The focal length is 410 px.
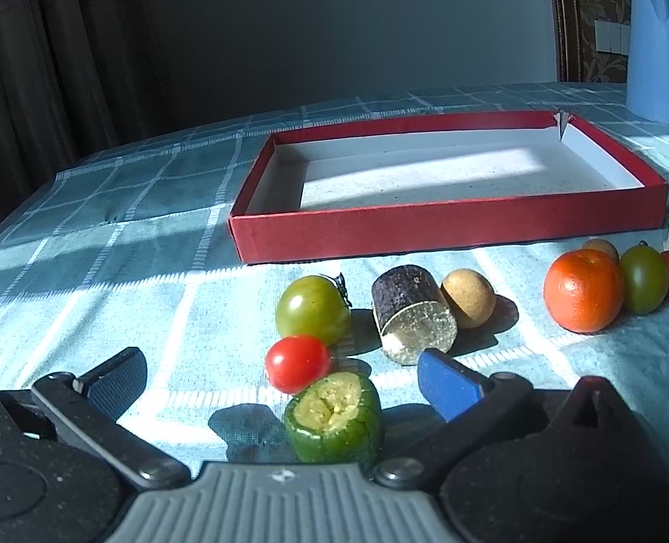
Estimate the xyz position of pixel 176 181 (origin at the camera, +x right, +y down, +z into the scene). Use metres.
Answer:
(-0.170, -0.098, 0.417)

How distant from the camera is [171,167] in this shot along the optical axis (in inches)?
18.10

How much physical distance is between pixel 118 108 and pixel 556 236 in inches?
46.74

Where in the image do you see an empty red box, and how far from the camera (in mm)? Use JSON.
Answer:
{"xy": [449, 226], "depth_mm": 239}

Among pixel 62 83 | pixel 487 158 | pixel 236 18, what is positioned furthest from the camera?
pixel 236 18

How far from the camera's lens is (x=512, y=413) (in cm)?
8.2

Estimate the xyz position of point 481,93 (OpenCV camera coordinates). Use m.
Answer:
(0.250, -0.287, 0.608)

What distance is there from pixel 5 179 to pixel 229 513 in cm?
95.0

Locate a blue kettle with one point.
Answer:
(663, 52)

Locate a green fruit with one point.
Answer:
(644, 279)

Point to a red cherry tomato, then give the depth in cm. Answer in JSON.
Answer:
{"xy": [297, 363], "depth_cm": 16.3}

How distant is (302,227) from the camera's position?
0.242 m

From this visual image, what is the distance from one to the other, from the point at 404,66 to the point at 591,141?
2.909 ft

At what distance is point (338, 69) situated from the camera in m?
1.116

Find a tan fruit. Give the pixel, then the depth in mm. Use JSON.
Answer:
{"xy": [468, 298], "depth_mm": 184}

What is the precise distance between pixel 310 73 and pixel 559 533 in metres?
1.260

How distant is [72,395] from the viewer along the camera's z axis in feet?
0.261

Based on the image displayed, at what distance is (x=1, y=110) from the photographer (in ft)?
1.983

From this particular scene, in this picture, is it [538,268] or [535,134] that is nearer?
[538,268]

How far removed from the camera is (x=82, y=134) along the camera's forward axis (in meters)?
0.851

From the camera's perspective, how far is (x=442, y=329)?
173 millimetres

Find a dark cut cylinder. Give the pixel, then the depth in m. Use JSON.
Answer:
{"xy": [411, 323], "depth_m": 0.169}

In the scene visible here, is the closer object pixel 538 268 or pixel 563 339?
pixel 563 339
